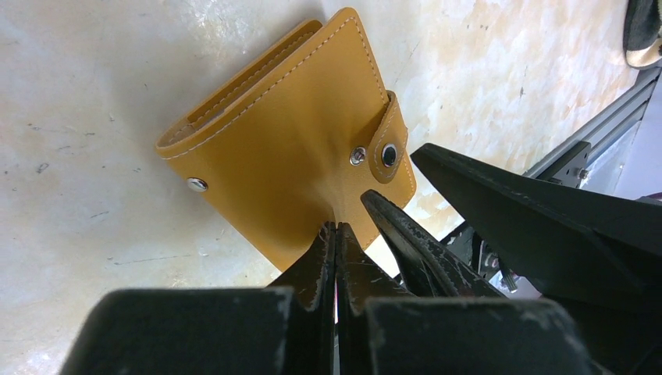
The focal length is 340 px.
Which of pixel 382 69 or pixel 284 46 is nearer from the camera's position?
pixel 284 46

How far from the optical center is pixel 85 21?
0.085 meters

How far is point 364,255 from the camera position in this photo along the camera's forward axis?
0.103 m

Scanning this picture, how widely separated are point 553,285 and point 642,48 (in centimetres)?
35.1

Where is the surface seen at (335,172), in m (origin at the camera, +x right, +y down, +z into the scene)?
(0.000, -0.006, 0.135)

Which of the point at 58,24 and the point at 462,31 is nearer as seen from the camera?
the point at 58,24

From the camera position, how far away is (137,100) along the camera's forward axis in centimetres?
9.9

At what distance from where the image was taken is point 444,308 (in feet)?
0.104

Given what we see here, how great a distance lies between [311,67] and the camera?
0.111 meters

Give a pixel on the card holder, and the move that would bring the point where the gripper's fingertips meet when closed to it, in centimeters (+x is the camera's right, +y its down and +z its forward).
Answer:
[297, 133], offset (-1.4, -3.8, -3.2)

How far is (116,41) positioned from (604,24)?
0.366 m

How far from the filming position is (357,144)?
13.6cm

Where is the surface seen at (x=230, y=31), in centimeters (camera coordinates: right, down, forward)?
(-3.4, -5.0, 10.7)

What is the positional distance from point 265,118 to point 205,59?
0.026m

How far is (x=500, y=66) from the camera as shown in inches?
8.35

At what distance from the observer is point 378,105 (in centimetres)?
13.6

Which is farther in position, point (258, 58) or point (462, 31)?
point (462, 31)

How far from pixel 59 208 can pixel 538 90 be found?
0.972 feet
